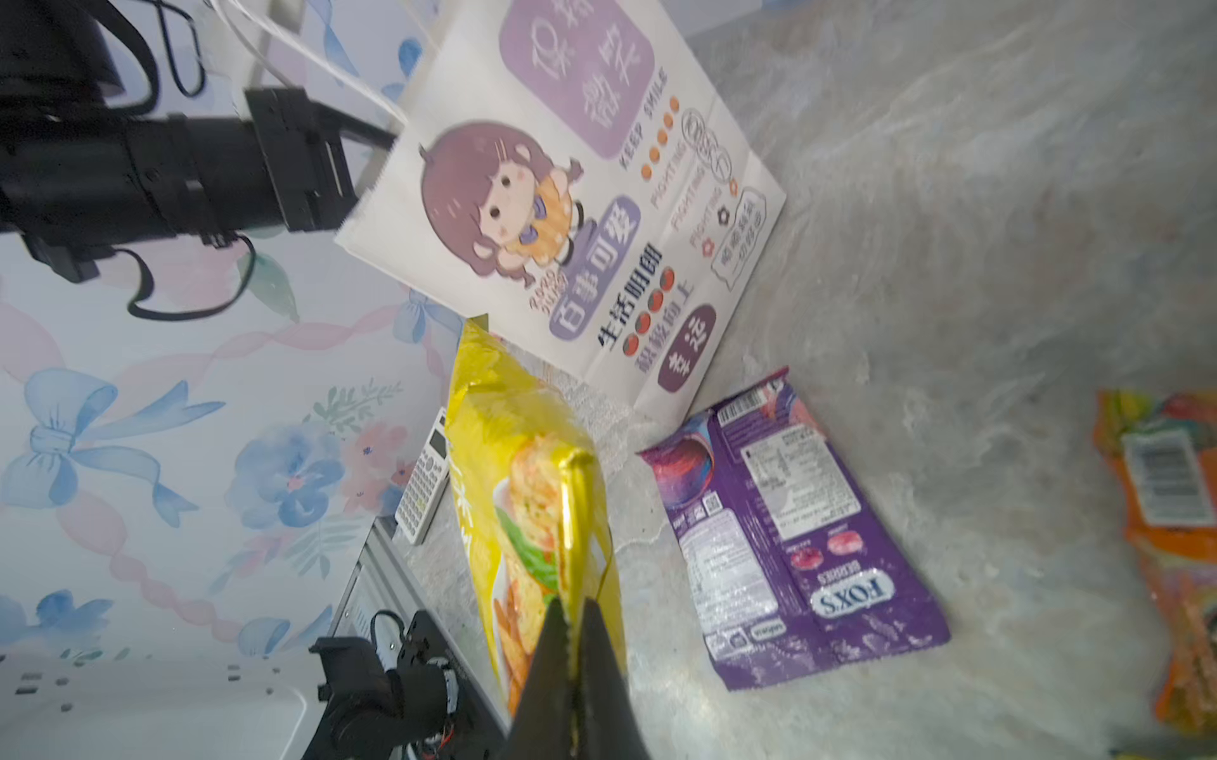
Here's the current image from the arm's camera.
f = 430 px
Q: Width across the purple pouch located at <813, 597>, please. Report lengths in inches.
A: 4.9 inches.
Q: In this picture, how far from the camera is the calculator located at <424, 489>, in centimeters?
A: 59.2 centimeters.
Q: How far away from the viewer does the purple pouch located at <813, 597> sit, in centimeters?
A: 25.3 centimeters.
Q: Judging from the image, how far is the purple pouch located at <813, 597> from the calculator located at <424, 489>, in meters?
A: 0.492 meters.
